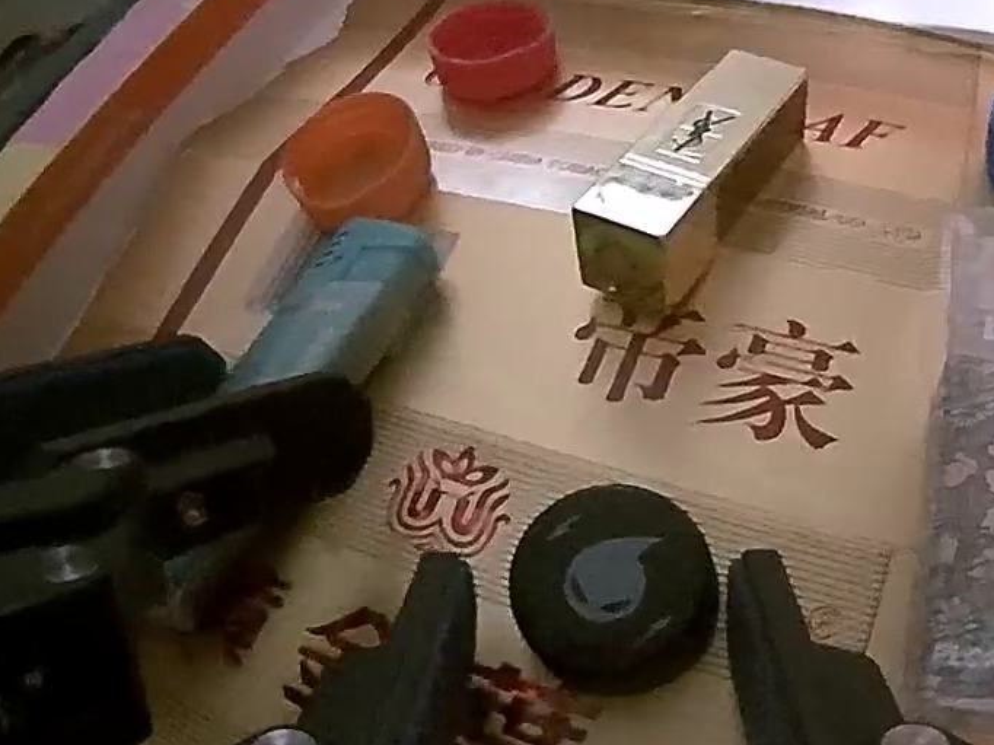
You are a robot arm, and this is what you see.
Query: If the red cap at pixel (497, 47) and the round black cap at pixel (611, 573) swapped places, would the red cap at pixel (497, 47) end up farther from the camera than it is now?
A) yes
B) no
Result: B
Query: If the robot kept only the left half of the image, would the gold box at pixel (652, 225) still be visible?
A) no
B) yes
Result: A
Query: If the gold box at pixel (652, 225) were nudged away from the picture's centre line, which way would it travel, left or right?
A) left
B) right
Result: B
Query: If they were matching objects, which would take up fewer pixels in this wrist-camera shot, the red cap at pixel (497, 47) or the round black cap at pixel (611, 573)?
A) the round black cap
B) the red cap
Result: B
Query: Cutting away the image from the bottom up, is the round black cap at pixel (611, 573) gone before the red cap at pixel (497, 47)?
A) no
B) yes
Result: B
